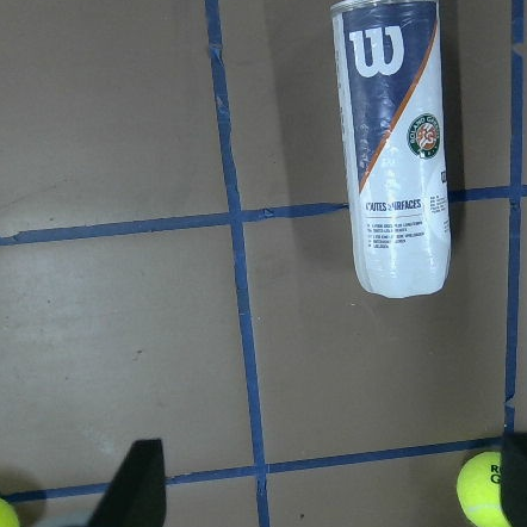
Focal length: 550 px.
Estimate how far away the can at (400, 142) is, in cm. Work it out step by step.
True span ≈ 7.0 cm
Endpoints: (344, 145), (443, 141)
Span in the image = √((443 - 344)² + (145 - 141)²) = 99 px
Distance = focal length · true span / span in the image = 550 · 7.0 / 99 = 38.9 cm
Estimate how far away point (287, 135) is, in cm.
44.3
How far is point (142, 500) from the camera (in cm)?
12.4
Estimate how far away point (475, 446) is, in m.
0.526
